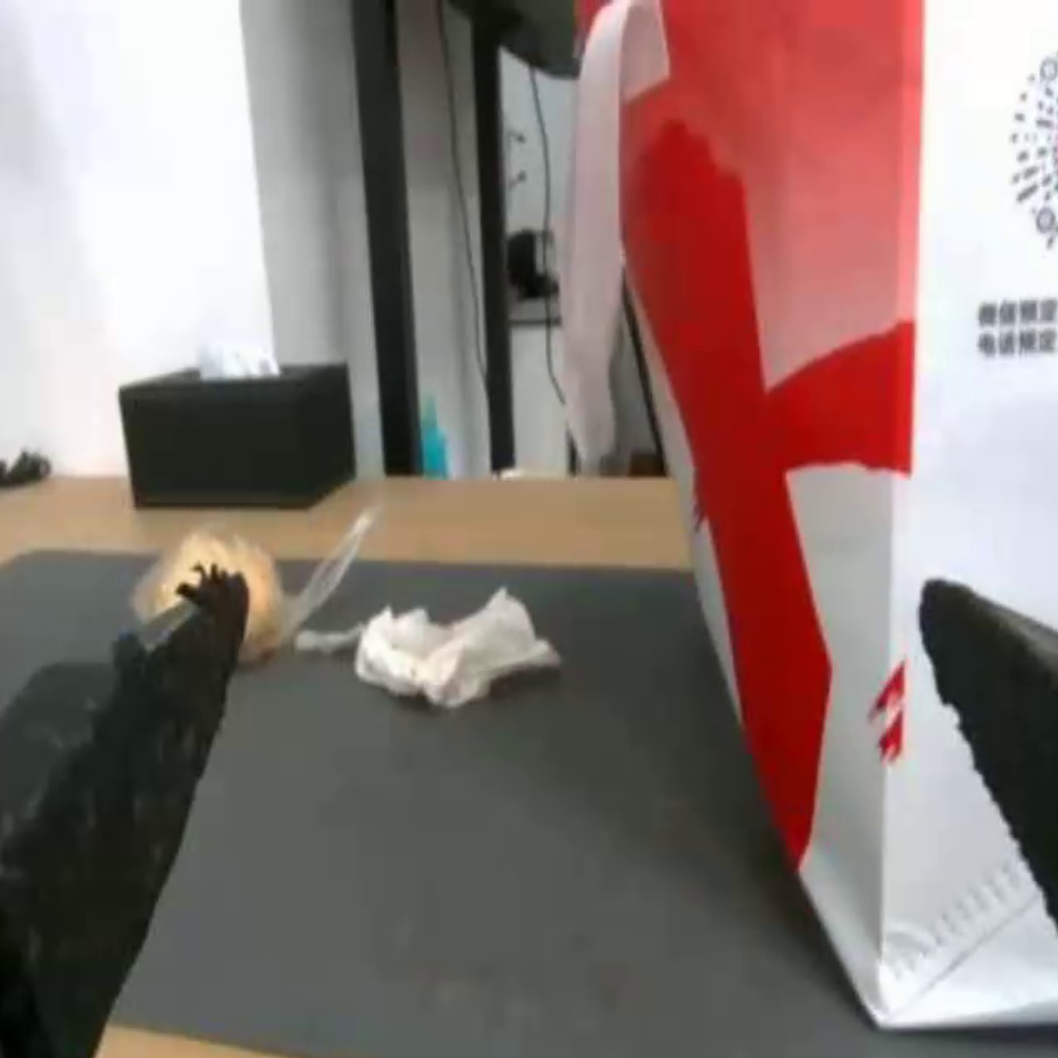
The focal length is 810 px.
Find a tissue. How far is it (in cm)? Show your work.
Location: (453, 649)
Edge pixels: (357, 670), (539, 637)
Size in pixels = sqrt((539 - 357)**2 + (670 - 637)**2) = 185 px
Physical size ~ 11.0 cm
Distance from the camera = focal length * physical size / size in pixels = 810 * 11.0 / 185 = 48.2 cm
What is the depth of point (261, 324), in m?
0.916
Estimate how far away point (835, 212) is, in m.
0.236
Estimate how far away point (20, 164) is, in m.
0.935
